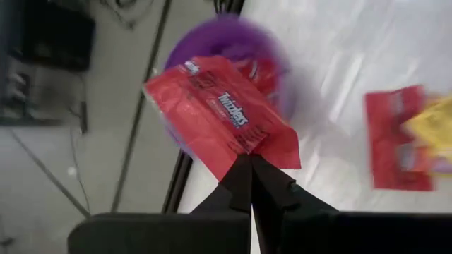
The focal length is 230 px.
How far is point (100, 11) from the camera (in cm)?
193.8
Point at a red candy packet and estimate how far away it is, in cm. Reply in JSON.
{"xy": [227, 122], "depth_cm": 12.0}
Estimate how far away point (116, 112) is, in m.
1.828
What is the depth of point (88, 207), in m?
2.046
